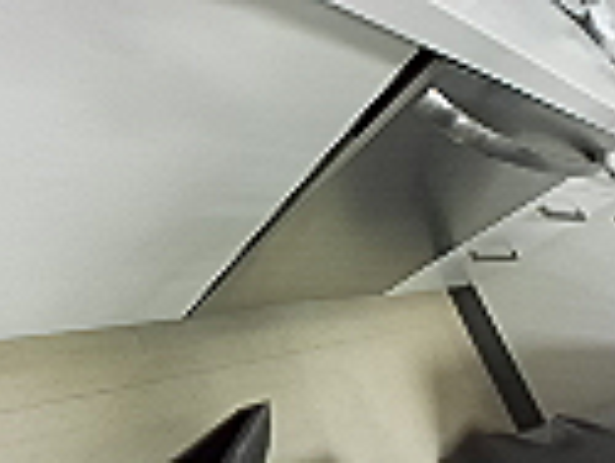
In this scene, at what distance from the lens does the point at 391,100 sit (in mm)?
499

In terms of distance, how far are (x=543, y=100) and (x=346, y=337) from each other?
913mm

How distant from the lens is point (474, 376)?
5.060ft

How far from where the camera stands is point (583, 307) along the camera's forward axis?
1341 millimetres

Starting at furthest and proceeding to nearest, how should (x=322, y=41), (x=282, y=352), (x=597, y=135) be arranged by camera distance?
(x=282, y=352) > (x=597, y=135) > (x=322, y=41)

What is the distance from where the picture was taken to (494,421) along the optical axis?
147.1 centimetres

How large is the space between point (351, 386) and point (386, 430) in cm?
15.0

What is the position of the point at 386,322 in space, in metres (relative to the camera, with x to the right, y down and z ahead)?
(0.258, 0.298, 1.450)

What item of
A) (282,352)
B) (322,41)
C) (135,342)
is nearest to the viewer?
(322,41)

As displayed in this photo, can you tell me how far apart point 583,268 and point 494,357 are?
445 millimetres

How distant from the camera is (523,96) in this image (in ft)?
1.784

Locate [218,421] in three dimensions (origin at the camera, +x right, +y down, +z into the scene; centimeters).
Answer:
(-19.3, 41.5, 98.8)

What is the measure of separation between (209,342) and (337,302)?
0.443 metres

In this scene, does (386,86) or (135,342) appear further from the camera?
(135,342)

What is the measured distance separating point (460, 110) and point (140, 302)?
25.54 inches

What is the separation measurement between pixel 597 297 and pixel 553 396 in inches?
14.32

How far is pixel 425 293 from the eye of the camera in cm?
165.7

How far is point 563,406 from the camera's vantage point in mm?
1392

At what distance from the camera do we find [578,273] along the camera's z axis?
4.416ft

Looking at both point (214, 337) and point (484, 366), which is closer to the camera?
point (214, 337)

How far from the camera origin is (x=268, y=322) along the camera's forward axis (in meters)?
1.200

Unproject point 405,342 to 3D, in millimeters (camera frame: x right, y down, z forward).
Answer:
(322, 362, 1446)

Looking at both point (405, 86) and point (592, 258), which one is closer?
point (405, 86)
